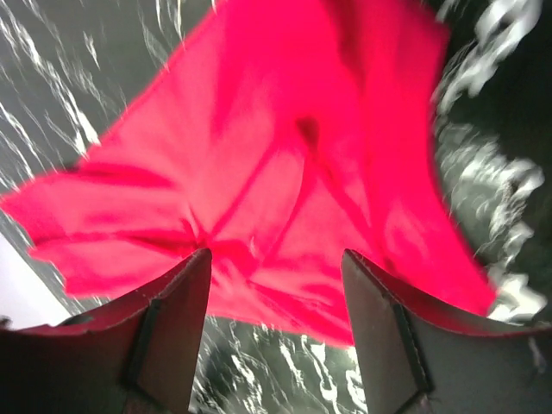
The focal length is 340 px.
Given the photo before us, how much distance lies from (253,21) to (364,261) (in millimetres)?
134

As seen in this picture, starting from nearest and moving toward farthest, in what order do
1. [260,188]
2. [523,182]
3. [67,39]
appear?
[523,182], [260,188], [67,39]

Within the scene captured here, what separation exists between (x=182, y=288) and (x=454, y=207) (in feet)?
0.487

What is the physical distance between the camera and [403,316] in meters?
0.078

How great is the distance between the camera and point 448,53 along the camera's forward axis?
144mm

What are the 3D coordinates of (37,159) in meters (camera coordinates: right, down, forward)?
(-0.293, -0.061, 0.404)

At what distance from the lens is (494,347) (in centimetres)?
4.5

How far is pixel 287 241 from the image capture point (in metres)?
0.248

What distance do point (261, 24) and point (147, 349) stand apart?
0.160 metres

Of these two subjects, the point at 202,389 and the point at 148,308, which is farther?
the point at 202,389

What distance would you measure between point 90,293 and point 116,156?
357mm

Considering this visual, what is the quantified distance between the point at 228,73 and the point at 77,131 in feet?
0.690

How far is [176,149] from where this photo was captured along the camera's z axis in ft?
0.836

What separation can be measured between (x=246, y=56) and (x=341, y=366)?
285 millimetres

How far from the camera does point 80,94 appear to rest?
0.951 ft

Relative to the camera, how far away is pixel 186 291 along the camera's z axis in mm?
108

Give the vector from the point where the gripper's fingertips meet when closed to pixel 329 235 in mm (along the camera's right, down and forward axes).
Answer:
(36, -3, 79)

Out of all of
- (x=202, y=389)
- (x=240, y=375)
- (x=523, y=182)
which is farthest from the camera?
(x=202, y=389)

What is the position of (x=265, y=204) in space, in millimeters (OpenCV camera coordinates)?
(-10, -4, 240)

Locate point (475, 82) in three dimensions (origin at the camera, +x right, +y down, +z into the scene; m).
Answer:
(0.085, -0.056, 0.145)

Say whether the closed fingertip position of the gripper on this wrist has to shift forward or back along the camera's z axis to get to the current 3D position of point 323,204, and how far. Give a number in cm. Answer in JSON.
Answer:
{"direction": "forward", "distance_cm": 6.7}

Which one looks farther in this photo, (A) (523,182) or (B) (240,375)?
(B) (240,375)

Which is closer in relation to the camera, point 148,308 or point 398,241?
point 148,308

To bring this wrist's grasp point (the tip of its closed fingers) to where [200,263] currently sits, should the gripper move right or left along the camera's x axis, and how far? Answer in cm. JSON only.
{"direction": "left", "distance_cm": 2.8}

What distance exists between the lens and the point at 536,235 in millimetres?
168

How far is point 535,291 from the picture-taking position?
185 mm

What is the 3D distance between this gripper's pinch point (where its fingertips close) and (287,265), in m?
0.114
